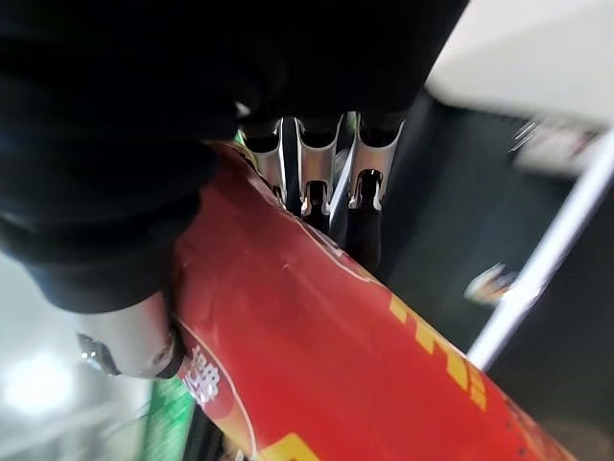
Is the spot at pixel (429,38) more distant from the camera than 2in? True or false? True
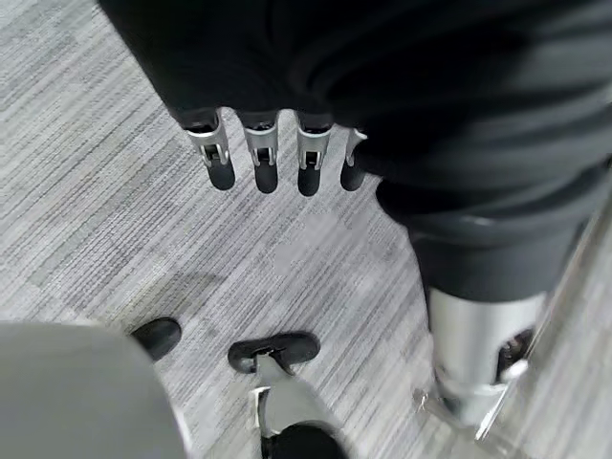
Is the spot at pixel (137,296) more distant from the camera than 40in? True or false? False
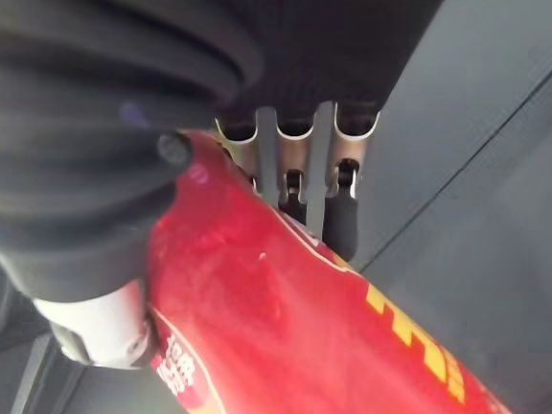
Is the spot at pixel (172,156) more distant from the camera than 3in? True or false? False
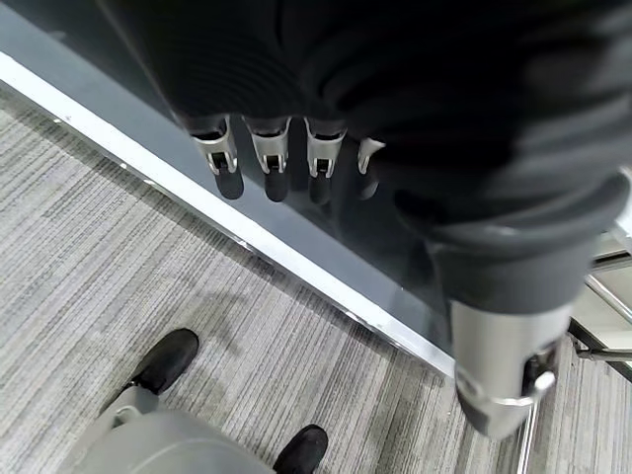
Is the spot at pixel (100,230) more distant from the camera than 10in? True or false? True
